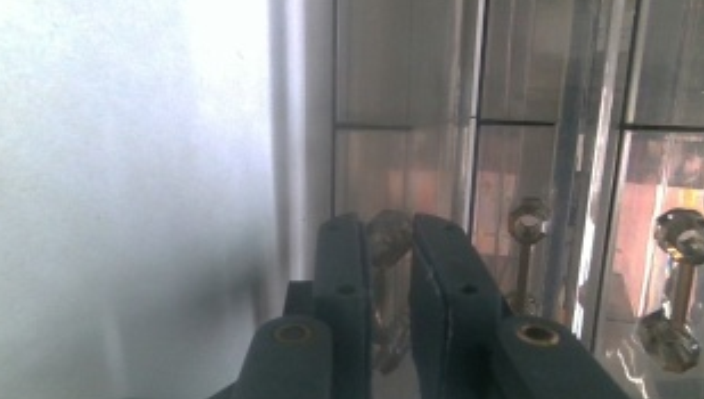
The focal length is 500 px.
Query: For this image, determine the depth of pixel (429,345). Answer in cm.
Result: About 8.1 cm.
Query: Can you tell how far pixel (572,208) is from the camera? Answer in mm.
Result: I'd say 121 mm.
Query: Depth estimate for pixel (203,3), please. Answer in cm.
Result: Looks like 8.9 cm.
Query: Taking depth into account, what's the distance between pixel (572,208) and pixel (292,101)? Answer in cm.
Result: It's about 7.2 cm.
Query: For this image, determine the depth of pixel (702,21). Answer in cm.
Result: I'd estimate 10.6 cm.
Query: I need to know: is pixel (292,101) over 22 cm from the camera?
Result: nope
